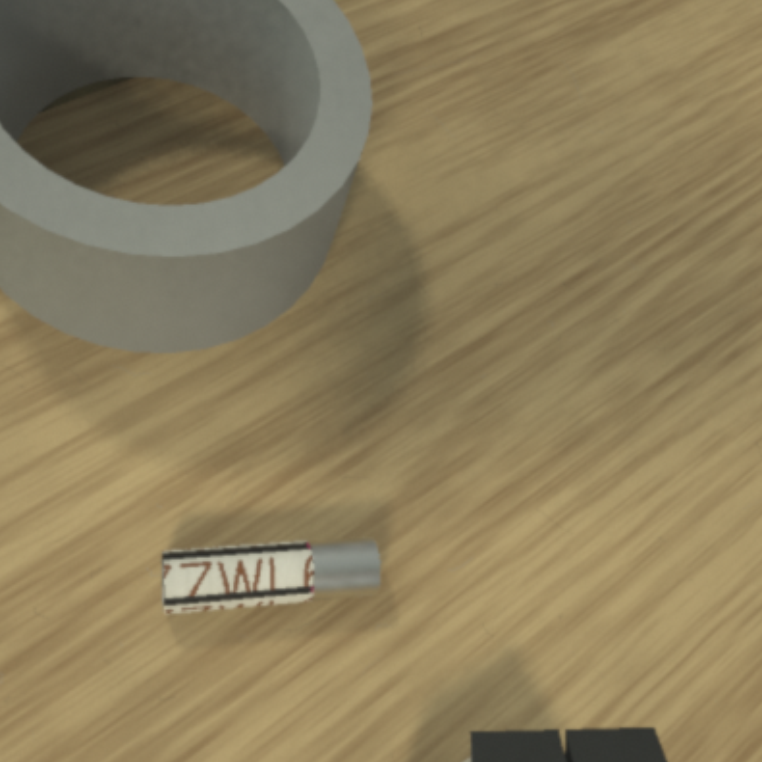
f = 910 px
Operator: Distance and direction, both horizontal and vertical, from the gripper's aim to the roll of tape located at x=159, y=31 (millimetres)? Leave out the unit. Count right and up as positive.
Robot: -91, +105
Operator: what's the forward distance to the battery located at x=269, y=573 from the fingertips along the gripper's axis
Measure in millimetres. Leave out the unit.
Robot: 81
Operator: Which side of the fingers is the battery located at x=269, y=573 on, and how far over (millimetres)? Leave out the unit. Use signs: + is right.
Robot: -54
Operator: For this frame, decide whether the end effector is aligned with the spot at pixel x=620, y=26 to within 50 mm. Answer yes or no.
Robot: No
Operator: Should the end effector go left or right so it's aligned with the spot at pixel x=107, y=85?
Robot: left
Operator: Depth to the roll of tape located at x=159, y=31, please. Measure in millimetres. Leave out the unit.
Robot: 248
